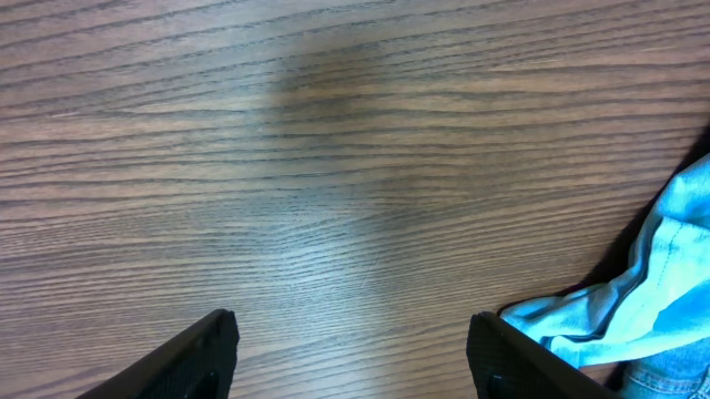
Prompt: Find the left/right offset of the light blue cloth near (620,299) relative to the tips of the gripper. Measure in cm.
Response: Right 15.8 centimeters.

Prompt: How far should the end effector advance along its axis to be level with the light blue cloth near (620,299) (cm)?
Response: 9.5 centimeters.

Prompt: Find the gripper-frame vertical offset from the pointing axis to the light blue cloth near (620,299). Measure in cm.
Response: Down 7.1 centimeters.

